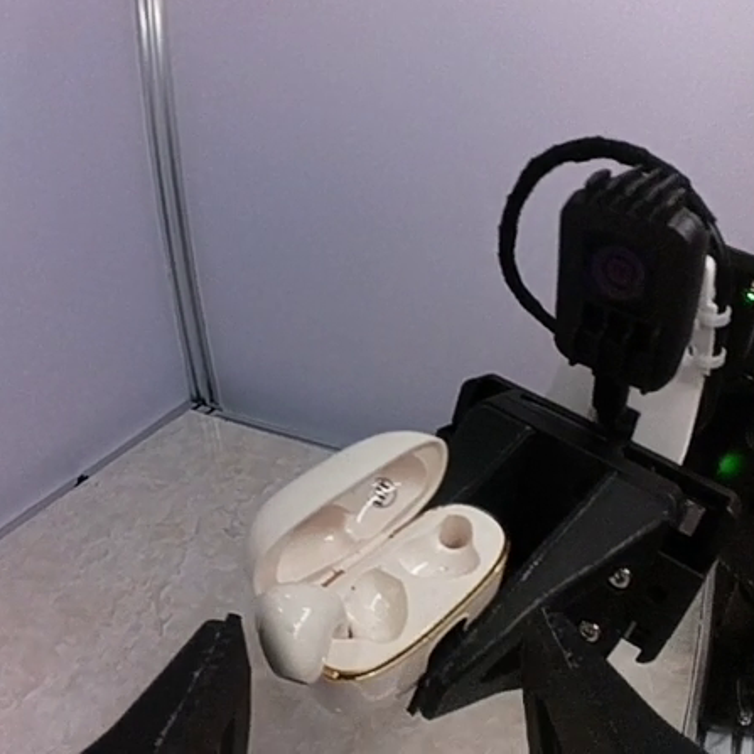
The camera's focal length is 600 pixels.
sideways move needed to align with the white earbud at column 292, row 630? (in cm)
left: 1.5 cm
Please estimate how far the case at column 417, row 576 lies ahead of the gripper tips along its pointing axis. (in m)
0.018 m
